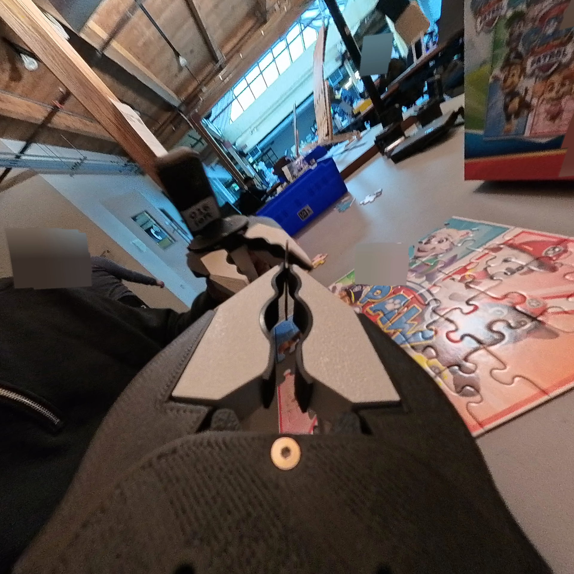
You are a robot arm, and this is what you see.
Which is nearer to the camera, would you say: the spot at (549, 482) or the puzzle box at (518, 93)?

spot at (549, 482)

Which is nearer to the camera, would you say: the bin at (304, 198) or the jigsaw at (465, 326)?

jigsaw

Which is nearer to the camera, would you say: the spot at (23, 133) or the spot at (429, 171)?

spot at (429, 171)

Which is nearer to the camera, would you say: the spot at (387, 115) or the spot at (112, 259)?

spot at (387, 115)

